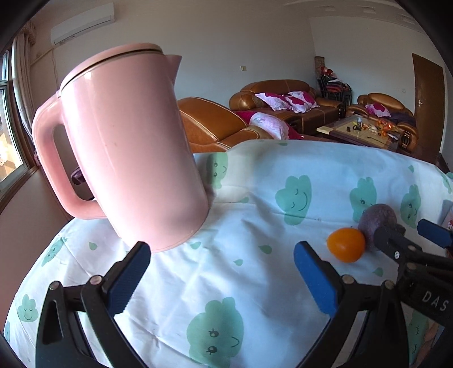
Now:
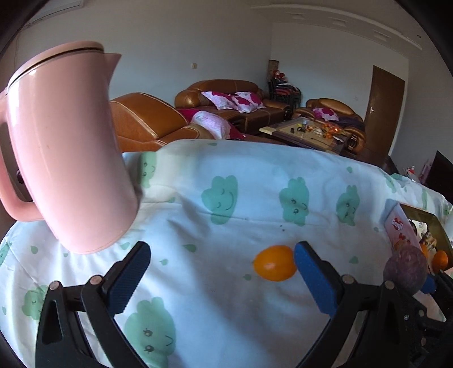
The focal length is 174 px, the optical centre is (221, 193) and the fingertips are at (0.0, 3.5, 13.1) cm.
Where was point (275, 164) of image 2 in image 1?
[344, 164]
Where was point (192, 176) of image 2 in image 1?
[266, 176]
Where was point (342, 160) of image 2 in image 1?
[403, 158]
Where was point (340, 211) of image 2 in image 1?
[403, 212]
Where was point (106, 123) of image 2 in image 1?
[176, 122]
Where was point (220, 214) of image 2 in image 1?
[294, 214]
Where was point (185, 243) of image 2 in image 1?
[261, 244]
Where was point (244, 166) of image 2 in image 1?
[316, 166]
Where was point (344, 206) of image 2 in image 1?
[407, 207]
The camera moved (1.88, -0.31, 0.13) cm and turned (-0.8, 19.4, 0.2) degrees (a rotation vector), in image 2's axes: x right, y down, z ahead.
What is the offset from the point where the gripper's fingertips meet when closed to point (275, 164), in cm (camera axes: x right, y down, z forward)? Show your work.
In image 1: (344, 164)
Lens distortion: too large to triangulate
Depth by eye ≈ 21.4 cm
Right of the camera ≈ 6.9 cm
Down from the camera ≈ -3.7 cm
From the fingertips = (right, down, depth) − fingertips = (6.9, -3.7, 21.4) − (0.0, 3.5, 13.1) = (6.9, -7.2, 8.3) cm
Between the fingers? no
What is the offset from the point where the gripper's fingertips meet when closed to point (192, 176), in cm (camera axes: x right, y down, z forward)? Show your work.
In image 1: (266, 176)
Lens distortion: too large to triangulate
Depth by eye ≈ 21.7 cm
Right of the camera = (x − centre x) × depth / focal length = (192 − 221) × 21.7 / 174 = -3.6 cm
Down from the camera = (y − centre y) × depth / focal length = (176 − 193) × 21.7 / 174 = -2.1 cm
From the fingertips = (right, down, depth) − fingertips = (-3.6, -2.1, 21.7) − (0.0, 3.5, 13.1) = (-3.6, -5.6, 8.6) cm
Between the fingers? no
